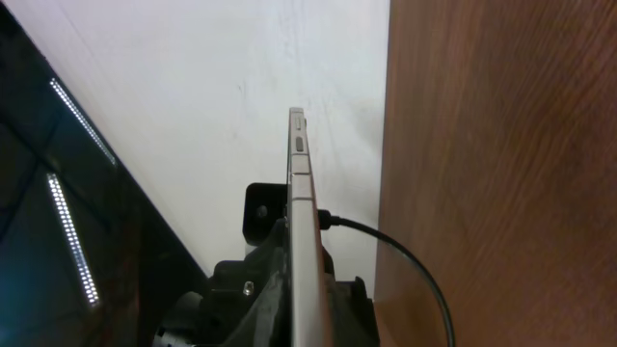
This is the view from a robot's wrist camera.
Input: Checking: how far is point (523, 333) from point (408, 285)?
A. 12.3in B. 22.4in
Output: A
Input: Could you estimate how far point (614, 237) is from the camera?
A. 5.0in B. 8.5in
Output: B
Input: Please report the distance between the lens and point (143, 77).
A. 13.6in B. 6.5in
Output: A
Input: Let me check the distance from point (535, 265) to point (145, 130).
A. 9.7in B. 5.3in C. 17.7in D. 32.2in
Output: C
